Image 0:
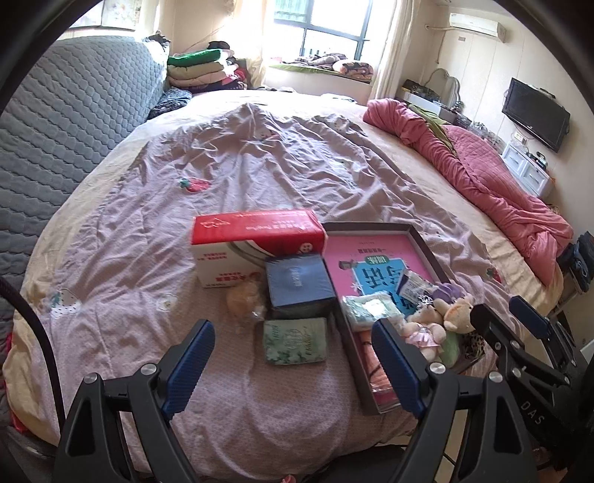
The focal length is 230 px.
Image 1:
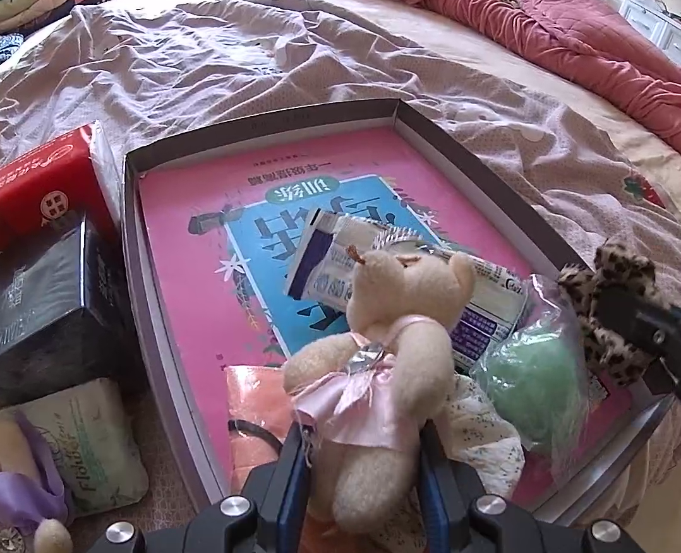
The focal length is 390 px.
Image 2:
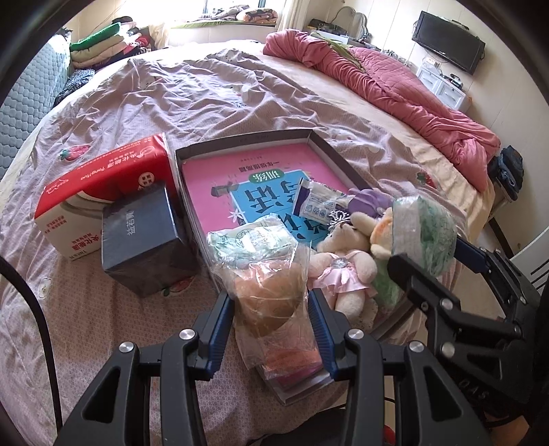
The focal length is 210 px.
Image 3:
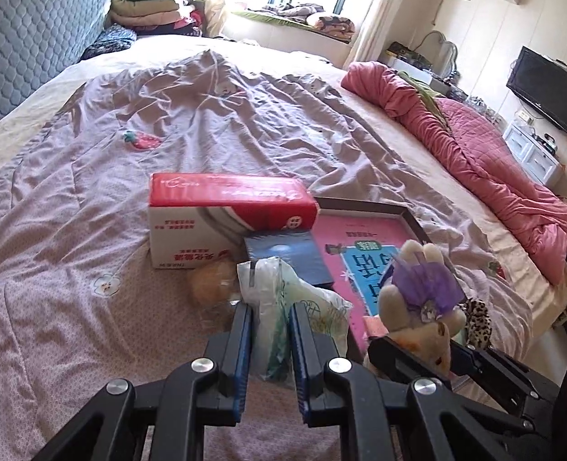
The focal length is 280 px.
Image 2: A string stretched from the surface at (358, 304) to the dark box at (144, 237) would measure 17.6 centimeters.
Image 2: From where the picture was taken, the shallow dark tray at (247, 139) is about 28.2 centimeters away.
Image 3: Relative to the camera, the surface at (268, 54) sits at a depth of 133.2 centimeters.
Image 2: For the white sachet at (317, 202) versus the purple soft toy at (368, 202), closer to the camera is the purple soft toy.
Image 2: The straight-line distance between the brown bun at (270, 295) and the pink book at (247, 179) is 19.4 centimeters.
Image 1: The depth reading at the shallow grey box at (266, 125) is 27.6 centimeters.
